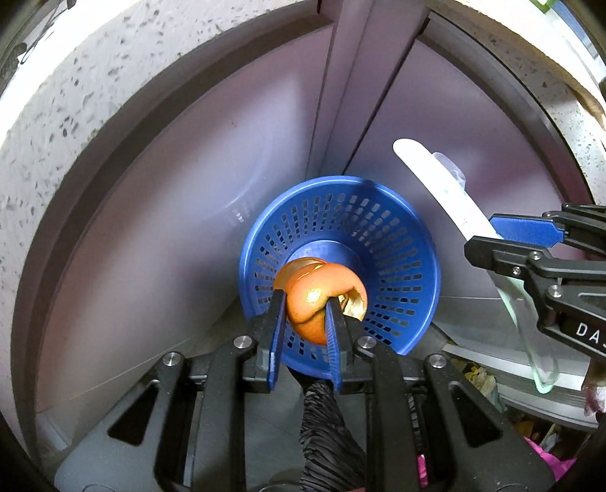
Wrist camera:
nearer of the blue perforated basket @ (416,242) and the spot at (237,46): The spot at (237,46)
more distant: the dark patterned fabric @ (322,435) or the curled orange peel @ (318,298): The dark patterned fabric
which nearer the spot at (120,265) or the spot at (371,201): The spot at (120,265)
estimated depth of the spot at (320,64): 5.8 inches
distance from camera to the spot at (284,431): 25.9 inches
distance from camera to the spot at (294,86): 5.8 inches
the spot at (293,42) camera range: 4.1 inches
